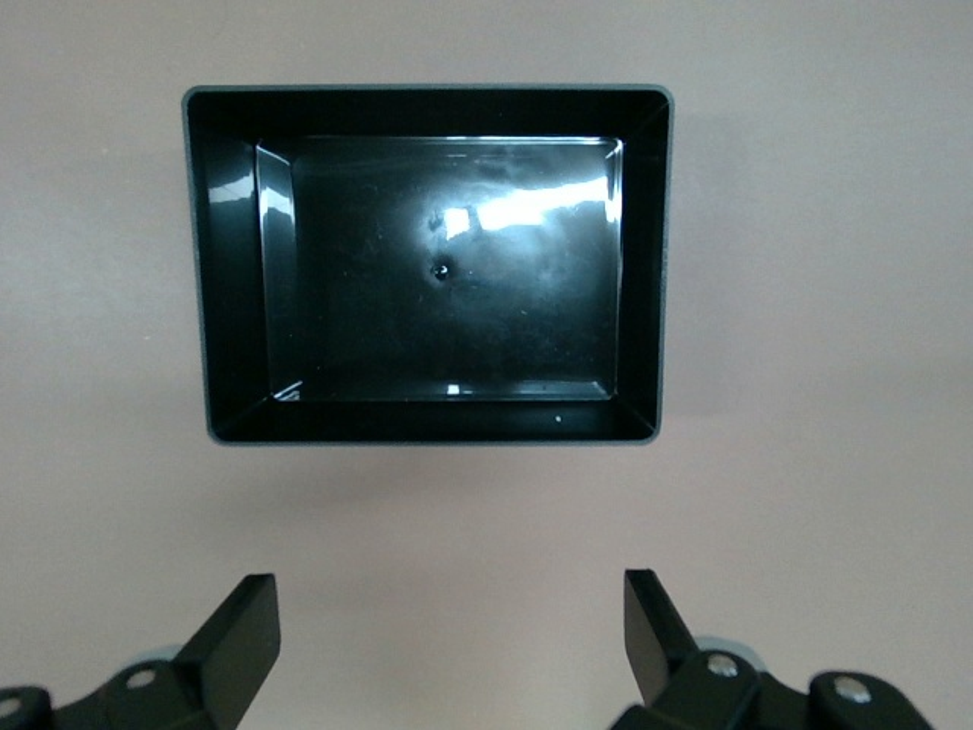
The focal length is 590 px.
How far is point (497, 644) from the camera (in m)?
0.547
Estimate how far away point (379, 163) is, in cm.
47.5
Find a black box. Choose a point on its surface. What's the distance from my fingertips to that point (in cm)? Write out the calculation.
Where the fingertips would meet: at (451, 581), depth: about 16.4 cm
Black box: at (228, 274), depth: about 44.1 cm
Ahead = object depth - fingertip depth = 44.1 - 16.4 = 27.7 cm
Right of the fingertips: about -18.6 cm
Down from the fingertips: about -13.0 cm
Total distance = sqrt(ahead^2 + right^2 + down^2) = sqrt(27.7^2 + (-18.6)^2 + (-13.0)^2) = 35.8 cm
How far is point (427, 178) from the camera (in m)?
0.477
